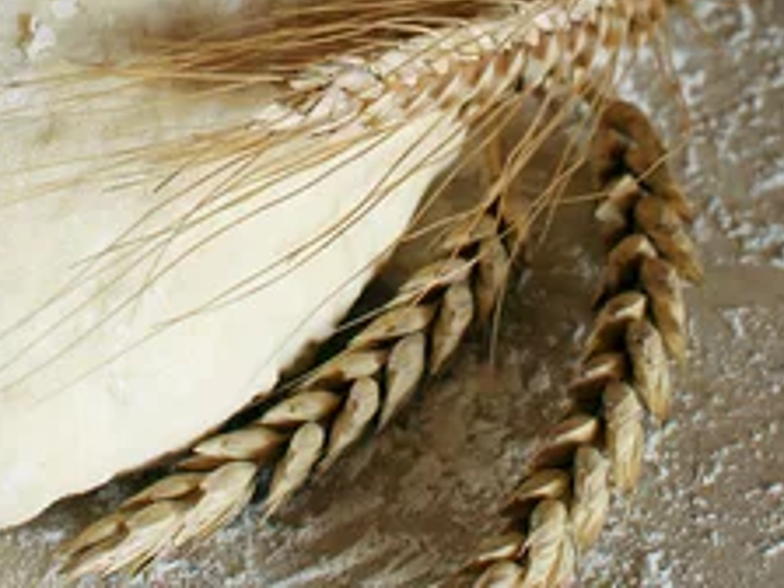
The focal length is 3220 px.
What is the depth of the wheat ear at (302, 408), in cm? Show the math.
Edges: (76, 579), (523, 211)
Actual size ≈ 8.7 cm
Size in pixels = √((523 - 76)² + (579 - 211)²) = 579 px
Depth = focal length · actual size / size in pixels = 3220 · 8.7 / 579 = 48.4 cm
